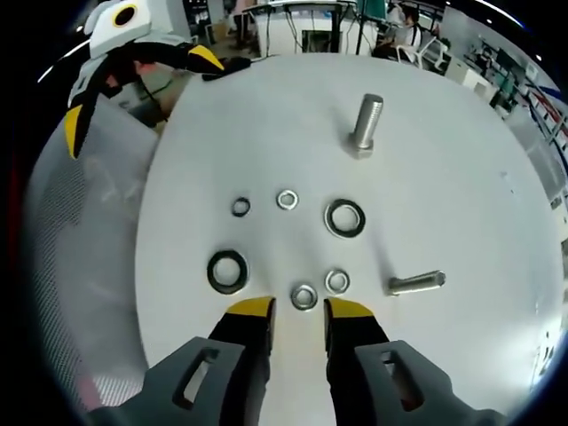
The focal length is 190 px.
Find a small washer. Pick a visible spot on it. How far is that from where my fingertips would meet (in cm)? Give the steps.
Where the fingertips would meet: pixel (296, 302), depth ≈ 12.5 cm
Small washer: pixel (285, 204), depth ≈ 15.8 cm
Forward = object depth − fingertip depth = 15.8 − 12.5 = 3.3 cm
Right of the fingertips ≈ -0.8 cm
Down from the fingertips ≈ -7.2 cm
Distance = √(forward² + right² + down²) = √(3.3² + (-0.8)² + (-7.2)²) = 8.0 cm
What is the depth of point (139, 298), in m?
0.125
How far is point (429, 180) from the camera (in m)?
0.164
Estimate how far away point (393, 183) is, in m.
0.164
